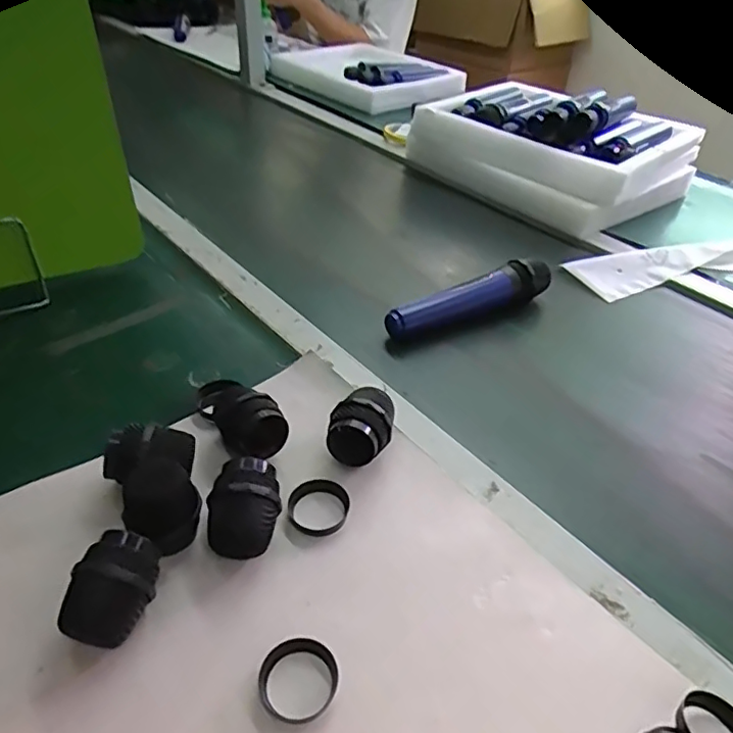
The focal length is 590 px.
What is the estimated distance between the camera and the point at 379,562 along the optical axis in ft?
1.324

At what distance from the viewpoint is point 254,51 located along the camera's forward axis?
125.5 cm

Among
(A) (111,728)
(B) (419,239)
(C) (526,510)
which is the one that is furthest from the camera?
(B) (419,239)

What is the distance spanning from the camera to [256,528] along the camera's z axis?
0.387 metres

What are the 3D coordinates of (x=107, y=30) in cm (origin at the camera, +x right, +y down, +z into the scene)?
(-64.3, -83.6, 146.7)

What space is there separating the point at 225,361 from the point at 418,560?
27.2 cm

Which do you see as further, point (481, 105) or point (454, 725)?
point (481, 105)

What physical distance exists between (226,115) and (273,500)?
994 mm

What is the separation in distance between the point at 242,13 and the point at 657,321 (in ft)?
3.393

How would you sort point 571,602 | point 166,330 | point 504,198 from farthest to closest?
point 504,198
point 166,330
point 571,602

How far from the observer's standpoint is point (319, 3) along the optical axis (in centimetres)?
156.4

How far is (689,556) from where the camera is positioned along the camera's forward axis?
0.532 metres

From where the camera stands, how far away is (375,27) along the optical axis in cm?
156.5

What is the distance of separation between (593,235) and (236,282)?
483 millimetres

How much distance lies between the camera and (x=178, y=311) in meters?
0.639

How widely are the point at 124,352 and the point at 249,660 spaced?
0.333 meters

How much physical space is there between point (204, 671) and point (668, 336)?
1.872 feet

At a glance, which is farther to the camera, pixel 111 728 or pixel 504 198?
pixel 504 198

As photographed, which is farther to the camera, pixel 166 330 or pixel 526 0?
pixel 526 0

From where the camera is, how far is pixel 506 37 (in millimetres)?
2276

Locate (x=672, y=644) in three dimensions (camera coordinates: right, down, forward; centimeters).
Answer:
(18.9, 17.2, 36.5)

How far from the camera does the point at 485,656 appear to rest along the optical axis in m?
0.354

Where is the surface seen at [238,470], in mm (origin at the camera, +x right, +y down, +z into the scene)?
(-87, 70, 400)
